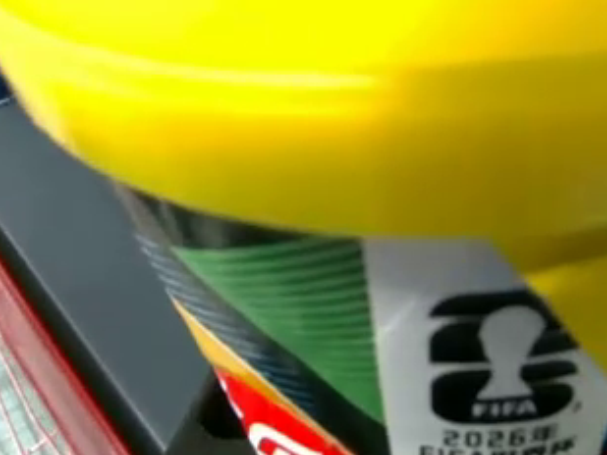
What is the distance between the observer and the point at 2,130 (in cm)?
35.1

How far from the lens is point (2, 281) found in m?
0.30

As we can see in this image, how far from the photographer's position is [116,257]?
28.2 cm

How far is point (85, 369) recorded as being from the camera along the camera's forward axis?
0.26 metres

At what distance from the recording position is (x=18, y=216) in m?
0.31

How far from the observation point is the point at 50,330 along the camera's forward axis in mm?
280

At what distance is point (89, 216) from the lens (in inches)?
11.83

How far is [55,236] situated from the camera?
11.61 inches

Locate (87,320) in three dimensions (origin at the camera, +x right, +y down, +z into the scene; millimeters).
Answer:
(-84, 37, 263)

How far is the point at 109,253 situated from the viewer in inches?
11.20
